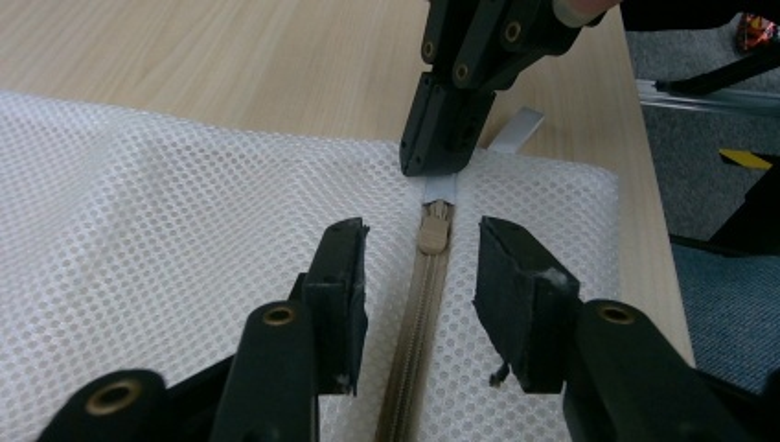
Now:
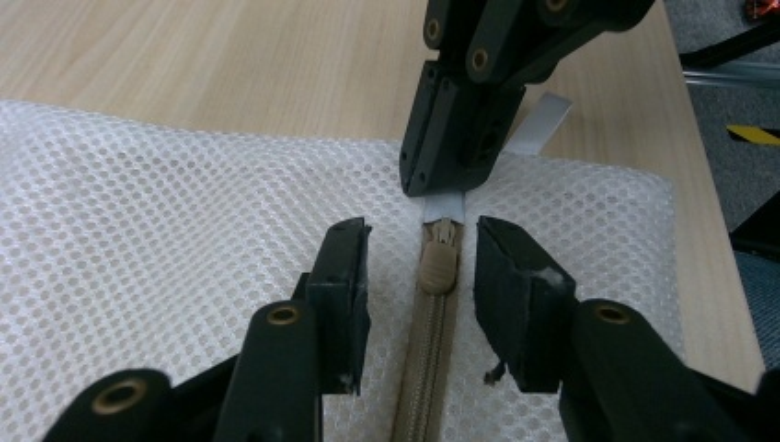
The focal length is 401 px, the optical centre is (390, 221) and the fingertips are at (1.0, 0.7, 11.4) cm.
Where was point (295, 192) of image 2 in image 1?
[324, 179]
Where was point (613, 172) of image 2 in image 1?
[571, 166]
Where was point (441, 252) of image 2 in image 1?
[436, 223]
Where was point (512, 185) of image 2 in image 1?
[493, 174]
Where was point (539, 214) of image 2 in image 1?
[513, 196]
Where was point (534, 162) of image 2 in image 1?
[511, 158]
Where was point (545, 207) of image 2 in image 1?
[518, 191]
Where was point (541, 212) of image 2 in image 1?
[515, 195]
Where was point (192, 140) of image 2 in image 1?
[243, 137]
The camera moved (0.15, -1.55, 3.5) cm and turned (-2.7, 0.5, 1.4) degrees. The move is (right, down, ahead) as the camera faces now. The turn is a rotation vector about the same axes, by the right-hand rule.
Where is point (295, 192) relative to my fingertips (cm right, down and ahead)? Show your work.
In image 1: (324, 179)
Lens distortion: small
Corrected for the turn = (324, 179) rotated by (2.7, -0.5, -1.4) degrees = (319, 161)
Shift in y = 161 − 192 = -31 px
Pixels from centre = 161 − 221 = -60 px
Depth = (focal length × move down − pixels from centre × move ahead) / shift = (401 × (-1.55) − (-60) × 3.5) / (-31) = (-621.55 − (-210)) / (-31) = -411.55 / (-31) = 13.3 cm
Right of the camera = (x − centre x) × depth / focal length = (295 − 390) × 13.3 / 401 = -3.2 cm
Down from the camera = (y − centre y) × depth / focal length = (192 − 221) × 13.3 / 401 = -1.0 cm
Offset = (right, down, depth) − fingertips = (-3.2, -1.0, 13.3) − (1.0, 0.7, 11.4) = (-4.2, -1.7, 1.9) cm
Between the fingers? no
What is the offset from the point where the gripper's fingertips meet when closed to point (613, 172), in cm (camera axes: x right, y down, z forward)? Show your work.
In image 1: (571, 166)
Lens distortion: small
Corrected for the turn = (571, 166) rotated by (2.7, -0.5, -1.4) degrees = (567, 142)
Shift in x = 567 − 613 = -46 px
Pixels from centre = 567 − 390 = 177 px
Depth = (focal length × move right − pixels from centre × move ahead) / shift = (401 × 0.15 − 177 × 3.5) / (-46) = (60.15 − 619.5) / (-46) = -559.35 / (-46) = 12.2 cm
Right of the camera = (x − centre x) × depth / focal length = (613 − 390) × 12.2 / 401 = 6.8 cm
Down from the camera = (y − centre y) × depth / focal length = (172 − 221) × 12.2 / 401 = -1.5 cm
Offset = (right, down, depth) − fingertips = (6.8, -1.5, 12.2) − (1.0, 0.7, 11.4) = (5.8, -2.2, 0.8) cm
Between the fingers? no
